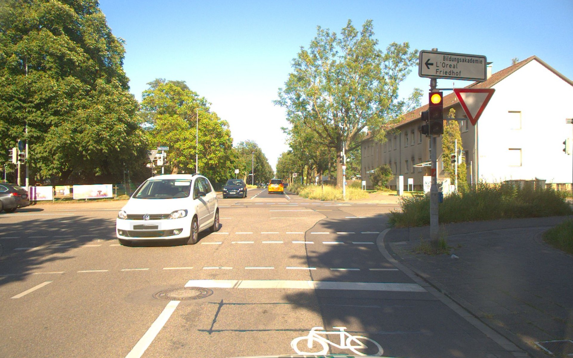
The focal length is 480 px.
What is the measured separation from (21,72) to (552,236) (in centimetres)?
3029

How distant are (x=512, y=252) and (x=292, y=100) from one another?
31048 mm

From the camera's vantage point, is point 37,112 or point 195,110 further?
point 195,110

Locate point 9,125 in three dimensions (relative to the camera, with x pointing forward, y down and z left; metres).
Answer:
(28.74, -2.87, 16.82)

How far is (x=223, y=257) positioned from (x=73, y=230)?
7.75 meters

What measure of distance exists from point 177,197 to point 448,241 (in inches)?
245

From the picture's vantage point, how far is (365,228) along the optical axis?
14.1 m

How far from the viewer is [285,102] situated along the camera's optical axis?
1520 inches

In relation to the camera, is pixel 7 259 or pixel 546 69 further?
pixel 546 69

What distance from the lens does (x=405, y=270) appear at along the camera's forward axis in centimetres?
812

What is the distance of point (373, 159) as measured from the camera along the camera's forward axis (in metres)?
66.8

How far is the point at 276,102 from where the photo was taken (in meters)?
38.8

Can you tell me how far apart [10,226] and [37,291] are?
458 inches

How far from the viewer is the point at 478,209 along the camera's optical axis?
1428 cm

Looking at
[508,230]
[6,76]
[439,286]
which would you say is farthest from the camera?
[6,76]

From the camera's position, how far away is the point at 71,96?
3020cm

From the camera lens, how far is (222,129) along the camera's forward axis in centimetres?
5261

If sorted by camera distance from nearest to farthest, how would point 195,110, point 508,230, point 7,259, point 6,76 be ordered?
point 7,259, point 508,230, point 6,76, point 195,110

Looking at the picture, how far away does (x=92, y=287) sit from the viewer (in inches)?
267

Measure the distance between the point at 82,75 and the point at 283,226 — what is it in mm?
23213

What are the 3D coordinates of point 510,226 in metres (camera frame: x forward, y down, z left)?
(11.74, 1.18, -5.35)

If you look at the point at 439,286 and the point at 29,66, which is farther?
the point at 29,66

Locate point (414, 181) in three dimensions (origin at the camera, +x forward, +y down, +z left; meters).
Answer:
(50.59, 0.56, -12.99)
